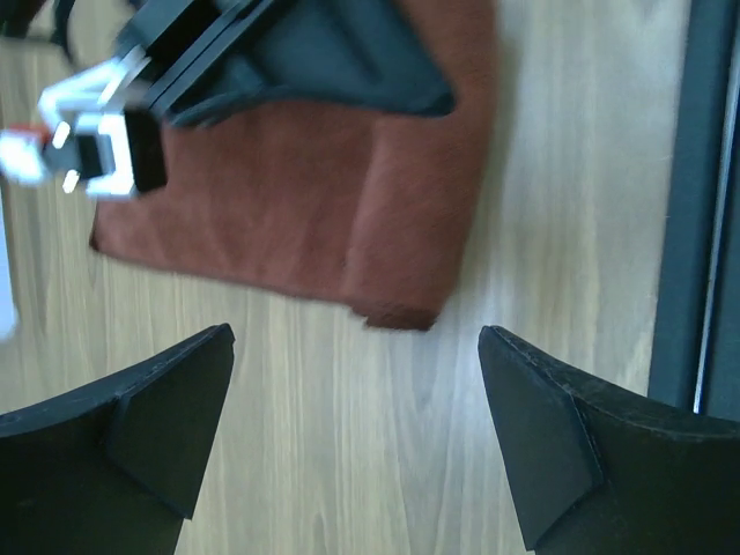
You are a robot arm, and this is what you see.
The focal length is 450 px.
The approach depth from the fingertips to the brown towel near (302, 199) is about 5.1 inches.
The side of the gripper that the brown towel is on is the left.
